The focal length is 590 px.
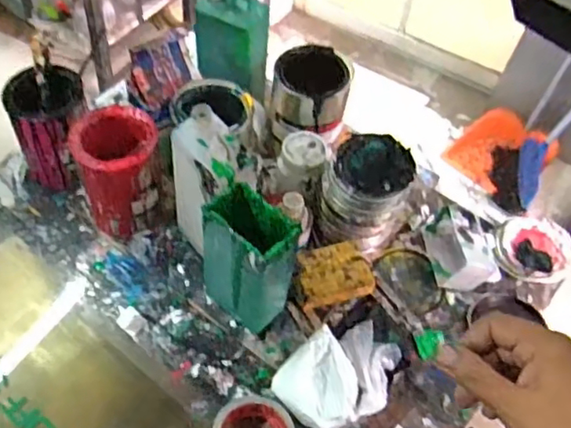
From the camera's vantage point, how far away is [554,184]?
2.014 meters

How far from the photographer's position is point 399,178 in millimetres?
740

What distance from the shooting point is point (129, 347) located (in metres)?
0.733

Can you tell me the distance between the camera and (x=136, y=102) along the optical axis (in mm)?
813

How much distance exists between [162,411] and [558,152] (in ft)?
5.632

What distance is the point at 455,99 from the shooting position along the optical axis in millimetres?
2302

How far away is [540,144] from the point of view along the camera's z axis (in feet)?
6.558

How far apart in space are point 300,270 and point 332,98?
24.6 centimetres

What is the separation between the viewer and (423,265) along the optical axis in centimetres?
83.3

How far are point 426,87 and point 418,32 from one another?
0.206 m

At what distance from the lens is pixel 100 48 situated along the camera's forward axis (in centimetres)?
191.4

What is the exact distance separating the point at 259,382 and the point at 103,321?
0.220 m

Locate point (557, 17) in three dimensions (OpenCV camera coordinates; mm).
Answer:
(212, -153, 510)

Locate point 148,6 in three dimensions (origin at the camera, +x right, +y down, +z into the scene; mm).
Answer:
(-504, -750, 2186)

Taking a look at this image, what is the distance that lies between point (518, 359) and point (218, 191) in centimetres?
35.7

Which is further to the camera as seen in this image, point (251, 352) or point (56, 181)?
point (56, 181)

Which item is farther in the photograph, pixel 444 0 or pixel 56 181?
pixel 444 0

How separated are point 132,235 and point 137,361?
18.2 centimetres

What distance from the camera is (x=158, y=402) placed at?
2.291 feet

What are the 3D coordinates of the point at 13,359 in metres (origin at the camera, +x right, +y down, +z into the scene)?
(-0.348, 0.186, 0.712)

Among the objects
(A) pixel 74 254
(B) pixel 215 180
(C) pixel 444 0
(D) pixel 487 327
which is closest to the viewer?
(D) pixel 487 327

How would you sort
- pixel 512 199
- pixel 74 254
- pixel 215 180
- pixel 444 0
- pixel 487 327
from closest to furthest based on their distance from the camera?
pixel 487 327
pixel 215 180
pixel 74 254
pixel 512 199
pixel 444 0
